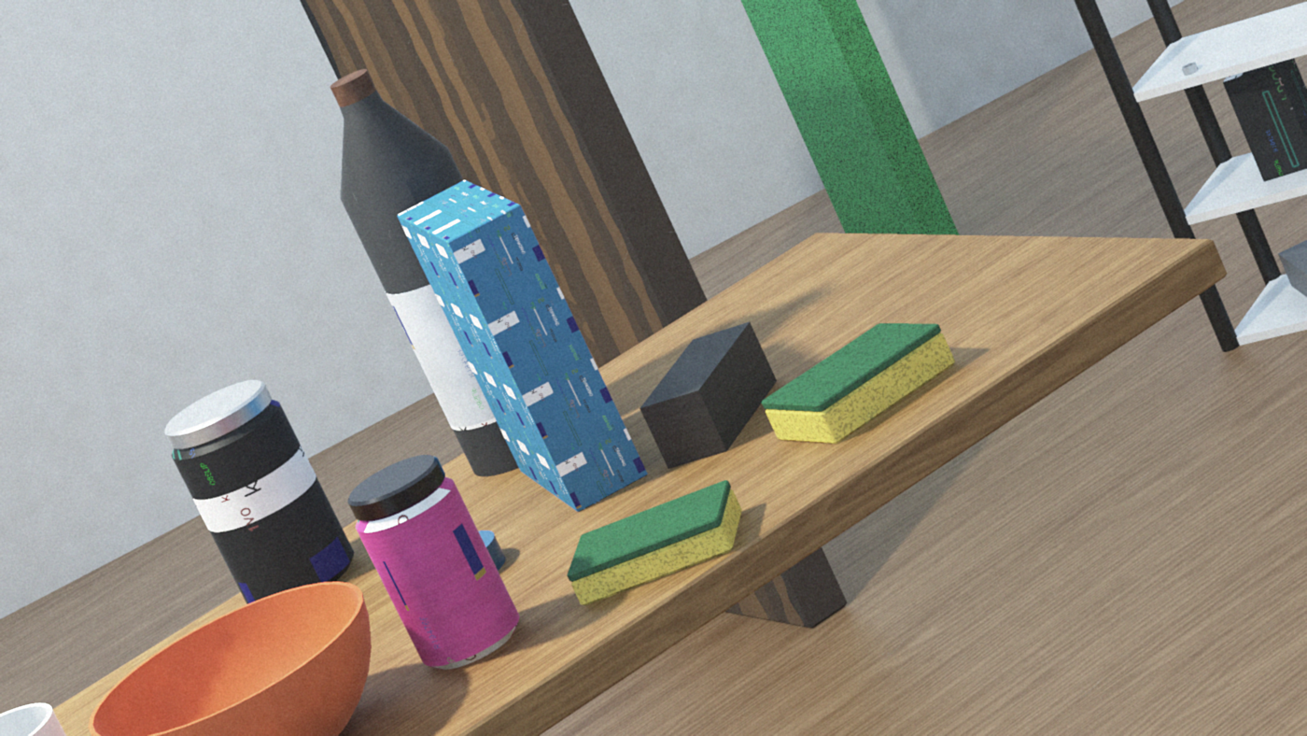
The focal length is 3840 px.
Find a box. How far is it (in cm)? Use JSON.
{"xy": [523, 344], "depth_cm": 265.9}
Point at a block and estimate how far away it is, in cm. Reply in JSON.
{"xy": [709, 395], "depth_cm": 267.1}
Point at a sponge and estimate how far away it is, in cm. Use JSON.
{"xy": [858, 382], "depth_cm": 258.9}
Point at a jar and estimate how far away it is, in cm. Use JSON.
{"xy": [433, 562], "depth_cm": 247.0}
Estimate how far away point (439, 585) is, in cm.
247.3
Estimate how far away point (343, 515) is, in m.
5.314
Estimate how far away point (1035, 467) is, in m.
4.294
